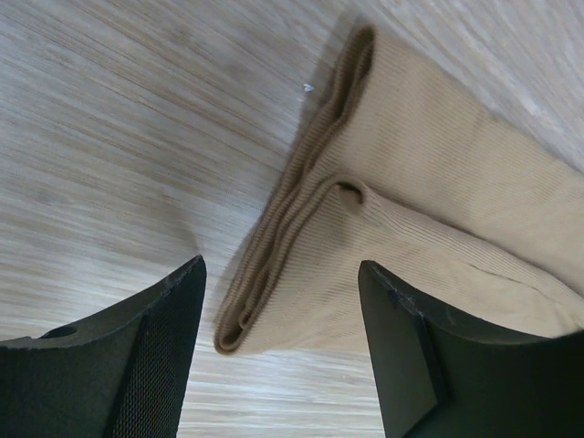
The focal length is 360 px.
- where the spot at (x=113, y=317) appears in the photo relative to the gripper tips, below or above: below
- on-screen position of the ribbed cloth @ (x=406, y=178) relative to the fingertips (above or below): above
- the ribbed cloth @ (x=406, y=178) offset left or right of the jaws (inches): right by 2.2
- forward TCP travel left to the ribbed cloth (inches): 1.6
